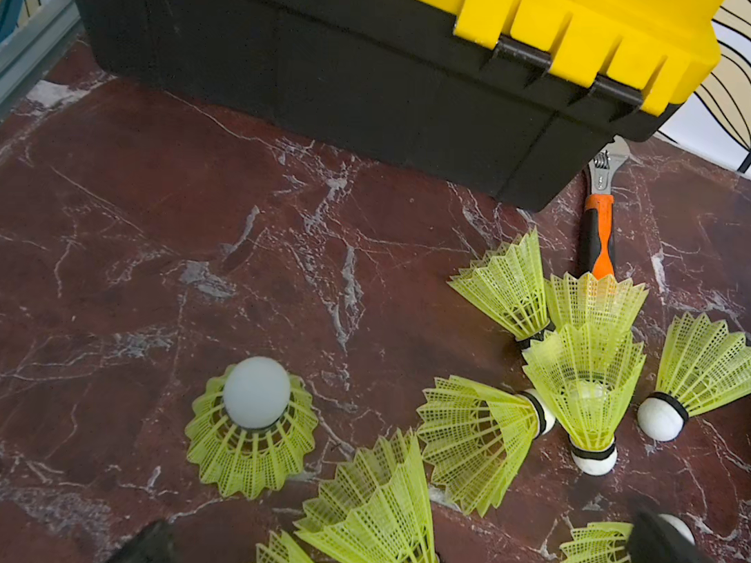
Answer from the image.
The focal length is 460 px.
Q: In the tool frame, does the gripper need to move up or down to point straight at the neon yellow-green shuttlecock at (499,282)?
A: You'd move down.
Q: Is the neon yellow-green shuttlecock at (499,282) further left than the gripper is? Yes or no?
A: No.
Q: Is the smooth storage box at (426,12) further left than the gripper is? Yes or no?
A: No.
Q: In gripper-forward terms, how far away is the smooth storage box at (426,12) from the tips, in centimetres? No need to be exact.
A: Estimated 19 cm.
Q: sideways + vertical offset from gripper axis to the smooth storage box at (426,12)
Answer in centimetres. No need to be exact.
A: Move the gripper 1 cm right and 9 cm up.
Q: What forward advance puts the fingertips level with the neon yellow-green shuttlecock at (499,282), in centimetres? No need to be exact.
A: Still 18 cm.
